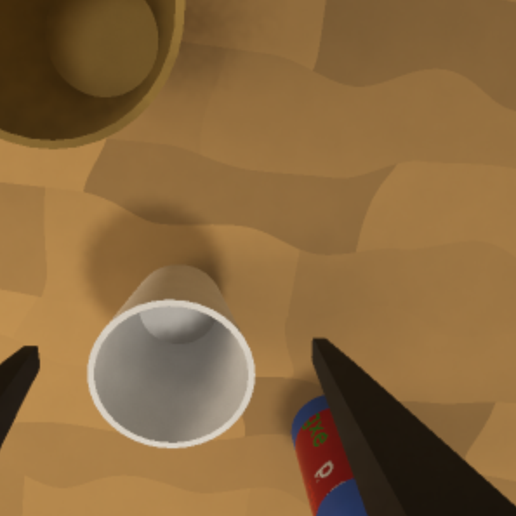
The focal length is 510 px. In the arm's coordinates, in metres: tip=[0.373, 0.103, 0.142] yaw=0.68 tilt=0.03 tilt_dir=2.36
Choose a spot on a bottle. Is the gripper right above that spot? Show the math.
Bottle: pixel (336, 497)
Spot straight below the gripper: (190, 199)
Offset right in the image ≈ 0.072 m
Offset up in the image ≈ -0.138 m
Image right, in the arm's axes = (cos(yaw), sin(yaw)) = (cos(0.68), sin(0.68)) = (0.778, 0.629)
Image up, in the arm's axes = (-sin(yaw), cos(yaw)) = (-0.629, 0.778)
Move = offset right * image right + offset up * image up = 0.072 * (0.778, 0.629) + (-0.138) * (-0.629, 0.778) = (0.143, -0.062) m
New position = tip + move = (0.373, 0.103) + (0.143, -0.062) = (0.516, 0.041) m
Length of the move = sqrt(0.143^2 + (-0.062)^2) = 0.156 m
Lined up (within 0.02 m)? 0.156 >= 0.02, so no
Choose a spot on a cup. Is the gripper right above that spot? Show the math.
Cup: pixel (172, 362)
Spot straight below the gripper: (190, 199)
Offset right in the image ≈ -0.012 m
Offset up in the image ≈ -0.092 m
Image right, in the arm's axes = (cos(yaw), sin(yaw)) = (cos(0.68), sin(0.68)) = (0.778, 0.629)
Image up, in the arm's axes = (-sin(yaw), cos(yaw)) = (-0.629, 0.778)
Move = offset right * image right + offset up * image up = -0.012 * (0.778, 0.629) + (-0.092) * (-0.629, 0.778) = (0.049, -0.079) m
New position = tip + move = (0.373, 0.103) + (0.049, -0.079) = (0.422, 0.024) m
Length of the move = sqrt(0.049^2 + (-0.079)^2) = 0.093 m
Lined up (within 0.02 m)? 0.093 >= 0.02, so no
